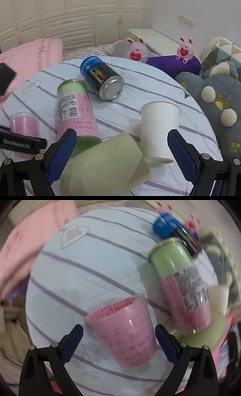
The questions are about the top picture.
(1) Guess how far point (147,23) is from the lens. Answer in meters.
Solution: 1.660
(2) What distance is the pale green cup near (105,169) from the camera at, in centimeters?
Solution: 12.0
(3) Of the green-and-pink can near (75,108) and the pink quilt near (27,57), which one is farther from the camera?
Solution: pink quilt
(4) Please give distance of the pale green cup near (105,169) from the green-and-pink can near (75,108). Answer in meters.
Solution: 0.103
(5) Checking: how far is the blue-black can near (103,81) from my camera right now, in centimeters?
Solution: 24.5
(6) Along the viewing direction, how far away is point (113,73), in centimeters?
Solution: 25.5
